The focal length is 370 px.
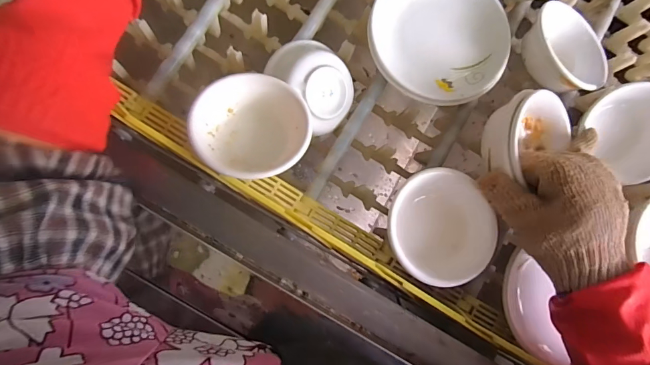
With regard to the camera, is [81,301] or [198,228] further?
[198,228]

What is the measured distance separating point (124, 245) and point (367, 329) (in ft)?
0.78

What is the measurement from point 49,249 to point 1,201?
37 millimetres

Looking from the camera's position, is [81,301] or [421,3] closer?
[81,301]

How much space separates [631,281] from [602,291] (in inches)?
0.98

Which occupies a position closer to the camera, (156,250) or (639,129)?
(156,250)

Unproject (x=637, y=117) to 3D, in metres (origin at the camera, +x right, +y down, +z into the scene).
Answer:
(0.349, -0.073, 0.415)

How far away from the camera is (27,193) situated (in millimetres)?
216

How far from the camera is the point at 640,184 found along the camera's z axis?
445 mm

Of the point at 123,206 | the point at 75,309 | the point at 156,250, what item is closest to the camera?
the point at 75,309

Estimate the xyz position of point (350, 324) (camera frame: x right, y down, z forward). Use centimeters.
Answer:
(2.6, 14.1, 36.9)

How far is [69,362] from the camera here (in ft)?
0.56

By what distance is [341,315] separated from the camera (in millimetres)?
371

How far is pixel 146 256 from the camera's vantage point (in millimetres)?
343

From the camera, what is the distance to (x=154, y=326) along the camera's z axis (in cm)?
21.9

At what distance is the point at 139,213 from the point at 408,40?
337mm

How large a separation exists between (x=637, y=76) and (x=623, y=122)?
0.17 meters

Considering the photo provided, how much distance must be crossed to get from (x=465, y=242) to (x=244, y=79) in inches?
11.35

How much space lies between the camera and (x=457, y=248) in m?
0.39

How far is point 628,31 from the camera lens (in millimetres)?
529

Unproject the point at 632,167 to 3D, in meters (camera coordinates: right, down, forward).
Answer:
(0.361, -0.018, 0.437)

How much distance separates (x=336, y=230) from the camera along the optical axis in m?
0.40

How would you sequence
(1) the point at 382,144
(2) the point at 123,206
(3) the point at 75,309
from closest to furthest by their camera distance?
(3) the point at 75,309, (2) the point at 123,206, (1) the point at 382,144
